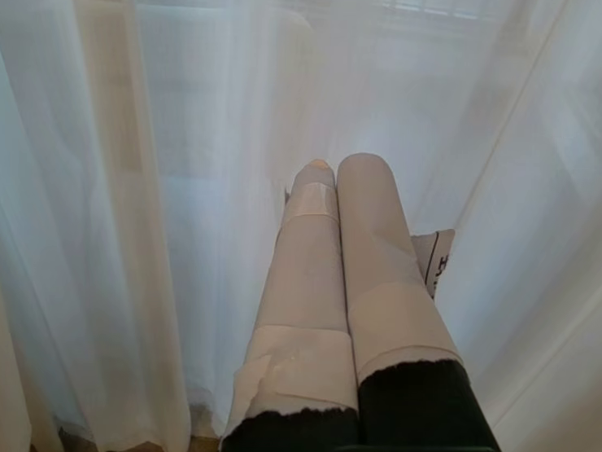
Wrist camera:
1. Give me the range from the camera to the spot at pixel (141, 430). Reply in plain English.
The spot at pixel (141, 430) appears at a camera distance of 40.5 inches.
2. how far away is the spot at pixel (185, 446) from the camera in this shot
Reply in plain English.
The picture puts the spot at pixel (185, 446) at a depth of 41.1 inches.
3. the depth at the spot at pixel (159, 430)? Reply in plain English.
The range from the camera to the spot at pixel (159, 430) is 40.1 inches.
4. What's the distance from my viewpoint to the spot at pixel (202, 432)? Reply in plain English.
From the lens, the spot at pixel (202, 432) is about 42.9 inches away.
